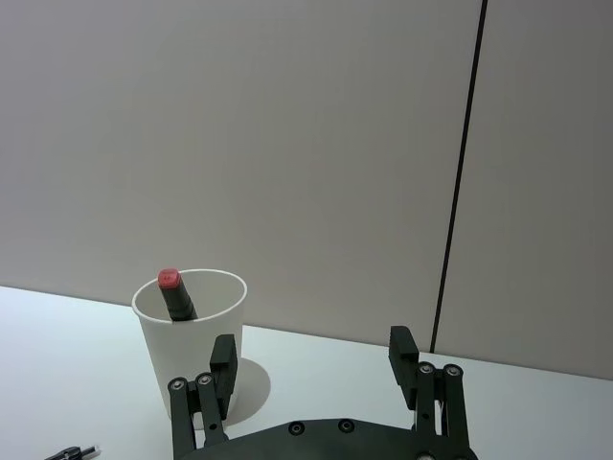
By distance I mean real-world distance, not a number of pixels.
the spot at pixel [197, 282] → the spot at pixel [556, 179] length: 33.7 centimeters
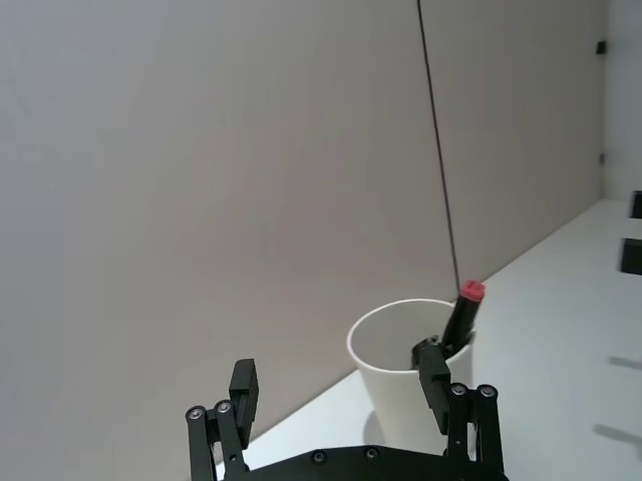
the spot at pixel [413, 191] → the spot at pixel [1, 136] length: 37.0 centimeters
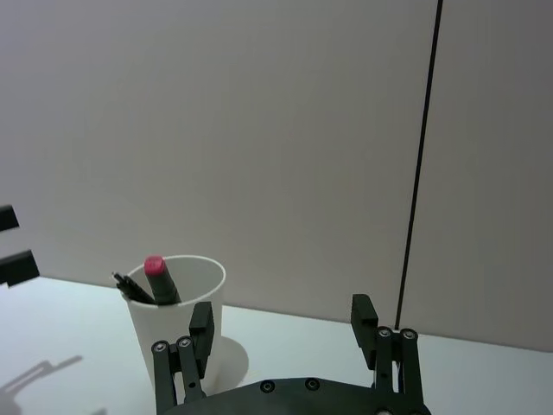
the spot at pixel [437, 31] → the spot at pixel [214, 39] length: 21.2 centimeters
